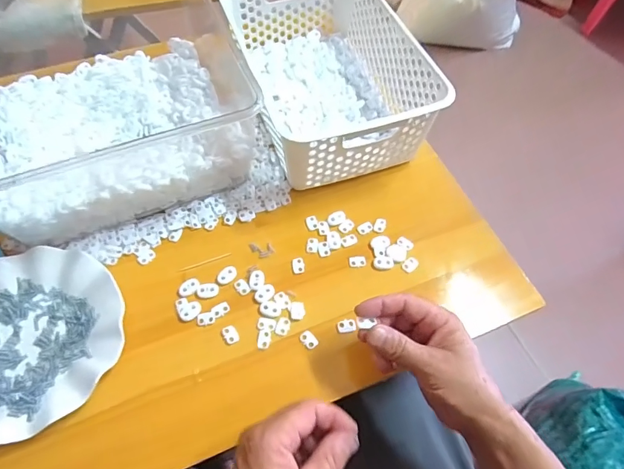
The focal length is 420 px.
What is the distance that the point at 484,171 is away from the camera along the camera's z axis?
175.8 centimetres

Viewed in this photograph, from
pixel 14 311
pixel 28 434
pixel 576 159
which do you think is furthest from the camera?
pixel 576 159

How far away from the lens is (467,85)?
1.653 metres

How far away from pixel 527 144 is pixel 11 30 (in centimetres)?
164.8

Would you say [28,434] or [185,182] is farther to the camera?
[185,182]

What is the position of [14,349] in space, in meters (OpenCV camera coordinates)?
(-0.291, 0.112, 0.414)

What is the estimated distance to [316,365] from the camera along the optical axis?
0.423m

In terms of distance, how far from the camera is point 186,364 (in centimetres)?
41.2

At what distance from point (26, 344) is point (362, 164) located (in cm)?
40.4

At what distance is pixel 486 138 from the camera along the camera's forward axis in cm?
170.1

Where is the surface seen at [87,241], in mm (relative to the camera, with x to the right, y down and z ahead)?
(-252, 8, 473)

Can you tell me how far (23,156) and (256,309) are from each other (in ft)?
1.034

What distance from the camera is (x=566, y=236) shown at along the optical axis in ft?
5.409

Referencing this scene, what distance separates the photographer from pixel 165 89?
556 mm

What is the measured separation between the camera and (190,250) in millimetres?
481

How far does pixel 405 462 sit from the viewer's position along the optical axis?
17.58 inches

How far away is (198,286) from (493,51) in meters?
1.526

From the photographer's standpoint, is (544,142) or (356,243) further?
(544,142)

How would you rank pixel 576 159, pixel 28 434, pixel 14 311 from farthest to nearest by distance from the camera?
pixel 576 159 > pixel 14 311 > pixel 28 434

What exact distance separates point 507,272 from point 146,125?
1.538 ft

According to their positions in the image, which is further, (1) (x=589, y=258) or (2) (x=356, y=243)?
(1) (x=589, y=258)

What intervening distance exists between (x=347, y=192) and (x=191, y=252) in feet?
0.667

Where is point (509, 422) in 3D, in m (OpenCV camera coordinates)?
(0.154, 0.146, 0.330)
